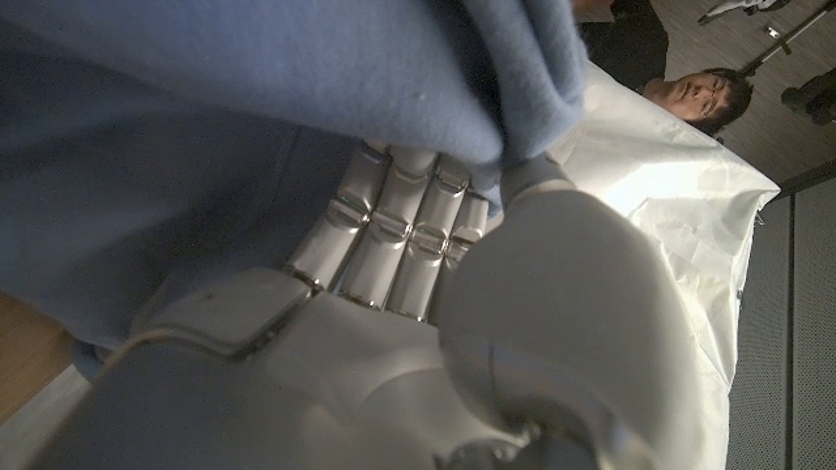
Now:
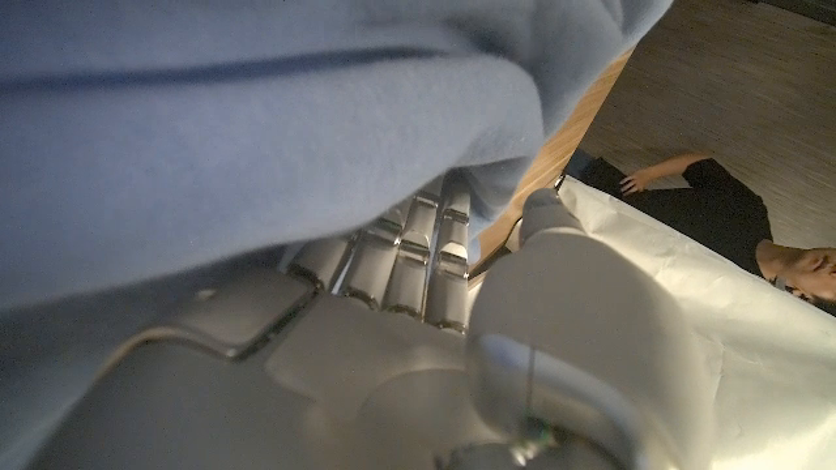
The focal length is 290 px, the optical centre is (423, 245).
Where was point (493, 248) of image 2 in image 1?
hidden
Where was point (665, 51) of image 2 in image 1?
out of view
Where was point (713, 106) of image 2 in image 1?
out of view
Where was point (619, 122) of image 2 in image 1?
out of view
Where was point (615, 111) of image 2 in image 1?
out of view
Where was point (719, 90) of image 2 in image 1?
out of view
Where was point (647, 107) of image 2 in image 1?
out of view
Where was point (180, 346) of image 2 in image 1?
on the gripper
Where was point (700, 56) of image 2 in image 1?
out of view
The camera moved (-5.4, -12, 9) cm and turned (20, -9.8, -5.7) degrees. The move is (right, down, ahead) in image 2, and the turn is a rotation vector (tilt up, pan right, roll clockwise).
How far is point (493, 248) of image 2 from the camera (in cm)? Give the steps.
In image 1: hidden, so can't triangulate
Depth ≈ 57.7 cm
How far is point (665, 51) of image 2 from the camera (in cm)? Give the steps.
In image 1: out of view, so can't triangulate
Depth ≈ 117.2 cm
